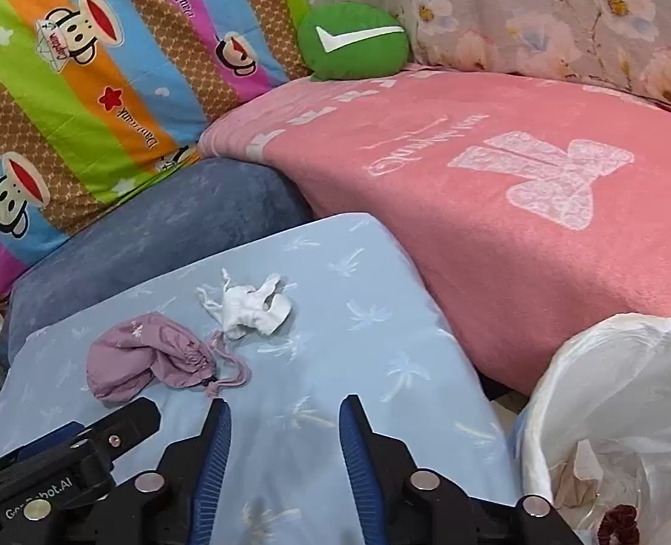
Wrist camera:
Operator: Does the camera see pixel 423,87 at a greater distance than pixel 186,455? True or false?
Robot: True
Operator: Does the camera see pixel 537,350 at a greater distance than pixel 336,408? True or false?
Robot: True
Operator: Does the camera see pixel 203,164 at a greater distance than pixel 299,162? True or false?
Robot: True
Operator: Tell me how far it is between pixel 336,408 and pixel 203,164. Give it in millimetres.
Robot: ~874 millimetres
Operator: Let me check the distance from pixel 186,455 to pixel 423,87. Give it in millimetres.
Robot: 942 millimetres or so.
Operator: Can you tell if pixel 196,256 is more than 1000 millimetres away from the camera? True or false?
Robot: False
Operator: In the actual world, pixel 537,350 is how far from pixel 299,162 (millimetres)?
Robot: Best guess: 509 millimetres.
